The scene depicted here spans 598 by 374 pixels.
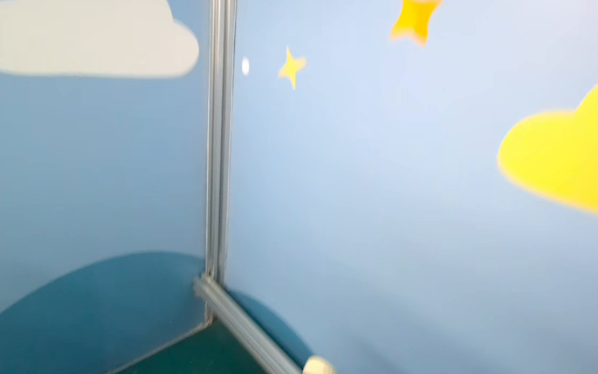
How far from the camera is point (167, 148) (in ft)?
2.048

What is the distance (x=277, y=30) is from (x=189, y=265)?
17.91 inches

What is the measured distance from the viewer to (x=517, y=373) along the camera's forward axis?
0.366m

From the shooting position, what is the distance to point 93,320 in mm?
626

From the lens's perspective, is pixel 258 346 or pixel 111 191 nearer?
pixel 111 191

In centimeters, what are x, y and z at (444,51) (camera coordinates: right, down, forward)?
(14.0, -12.2, 35.9)

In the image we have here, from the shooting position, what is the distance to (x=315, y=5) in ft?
1.527

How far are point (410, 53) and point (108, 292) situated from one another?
1.970 ft

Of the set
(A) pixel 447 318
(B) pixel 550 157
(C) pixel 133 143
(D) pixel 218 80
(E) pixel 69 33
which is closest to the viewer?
(B) pixel 550 157

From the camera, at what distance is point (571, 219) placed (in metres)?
0.309

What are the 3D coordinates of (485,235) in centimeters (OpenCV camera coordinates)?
(18.5, 4.6, 36.5)

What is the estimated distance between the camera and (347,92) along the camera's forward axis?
0.455 metres

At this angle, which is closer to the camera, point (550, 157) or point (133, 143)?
point (550, 157)

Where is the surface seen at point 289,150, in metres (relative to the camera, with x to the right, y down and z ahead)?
(-0.015, -0.052, 0.557)

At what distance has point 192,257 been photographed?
0.727 metres

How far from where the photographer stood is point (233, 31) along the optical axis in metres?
0.601

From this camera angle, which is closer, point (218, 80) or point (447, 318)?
point (447, 318)

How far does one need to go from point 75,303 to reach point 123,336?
0.121 m

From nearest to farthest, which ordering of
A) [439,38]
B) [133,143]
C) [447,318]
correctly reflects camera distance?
[439,38]
[447,318]
[133,143]

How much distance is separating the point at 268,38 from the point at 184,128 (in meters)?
0.209

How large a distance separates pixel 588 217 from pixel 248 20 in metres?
0.495

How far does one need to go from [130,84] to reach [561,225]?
0.564 meters

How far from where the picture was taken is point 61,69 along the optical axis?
1.574 ft
